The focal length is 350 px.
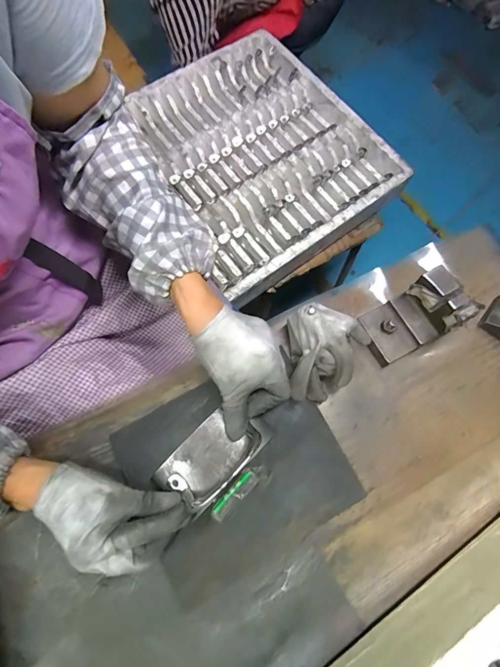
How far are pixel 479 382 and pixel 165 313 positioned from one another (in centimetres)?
42.2

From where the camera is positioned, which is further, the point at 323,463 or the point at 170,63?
the point at 170,63

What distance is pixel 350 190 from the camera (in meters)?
0.794

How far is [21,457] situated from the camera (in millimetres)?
324

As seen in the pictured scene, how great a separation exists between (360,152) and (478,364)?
1.971ft

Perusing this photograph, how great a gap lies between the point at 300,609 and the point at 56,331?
0.392m

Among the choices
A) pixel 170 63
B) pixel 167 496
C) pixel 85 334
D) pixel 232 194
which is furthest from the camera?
pixel 170 63

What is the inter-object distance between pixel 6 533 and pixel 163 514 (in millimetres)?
164

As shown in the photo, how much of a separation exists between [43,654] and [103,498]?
0.517ft

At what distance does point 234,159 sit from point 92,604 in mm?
814

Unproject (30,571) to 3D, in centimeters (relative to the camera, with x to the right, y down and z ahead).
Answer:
(-20.5, 22.3, 32.8)

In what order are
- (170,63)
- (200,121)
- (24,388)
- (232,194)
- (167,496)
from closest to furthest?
1. (167,496)
2. (24,388)
3. (232,194)
4. (200,121)
5. (170,63)

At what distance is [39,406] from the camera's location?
1.350 ft

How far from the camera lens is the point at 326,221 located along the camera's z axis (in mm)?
762

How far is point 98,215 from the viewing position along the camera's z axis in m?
0.370

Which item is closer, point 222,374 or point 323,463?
point 222,374

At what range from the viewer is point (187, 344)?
542 millimetres

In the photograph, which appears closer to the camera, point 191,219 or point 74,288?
point 191,219

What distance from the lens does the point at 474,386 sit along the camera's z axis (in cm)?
41.0

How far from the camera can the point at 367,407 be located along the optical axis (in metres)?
0.387

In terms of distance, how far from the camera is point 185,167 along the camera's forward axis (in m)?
0.765

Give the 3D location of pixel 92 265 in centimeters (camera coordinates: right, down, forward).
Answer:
(-19.9, -8.6, 44.4)

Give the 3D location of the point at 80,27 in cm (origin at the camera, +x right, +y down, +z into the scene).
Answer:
(-12.2, -21.9, 25.1)
